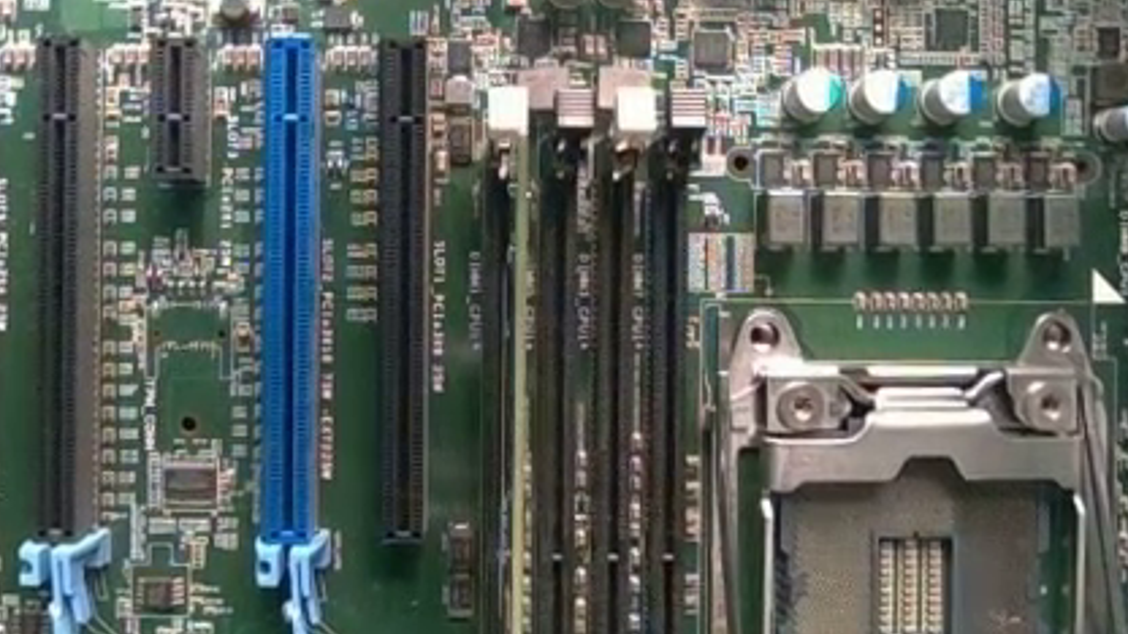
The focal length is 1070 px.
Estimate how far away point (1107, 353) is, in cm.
20.3
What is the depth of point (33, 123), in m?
0.199
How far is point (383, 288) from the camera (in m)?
0.195
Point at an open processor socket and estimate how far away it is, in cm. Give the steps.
Position in the image: (915, 564)
Opposite edges: (714, 580), (1120, 587)
Size in the image = sqrt((1120 - 714)**2 + (587 - 580)**2) = 406 px
Actual size ~ 7.8 cm
Depth = focal length * actual size / size in the image = 1070 * 7.8 / 406 = 20.6 cm
